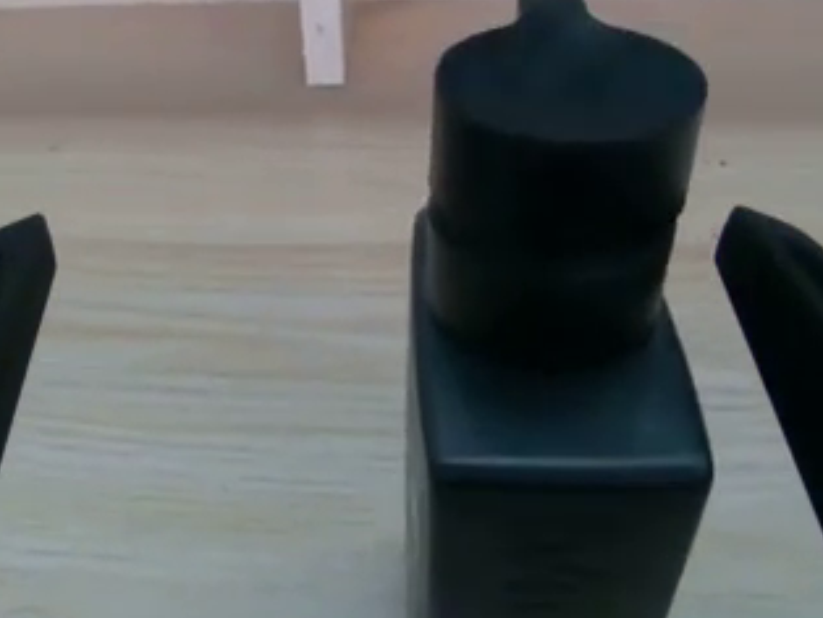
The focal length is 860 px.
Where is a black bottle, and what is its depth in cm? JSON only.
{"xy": [556, 428], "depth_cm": 10.2}
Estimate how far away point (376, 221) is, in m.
0.31
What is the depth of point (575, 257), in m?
0.10
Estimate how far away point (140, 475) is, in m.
0.23
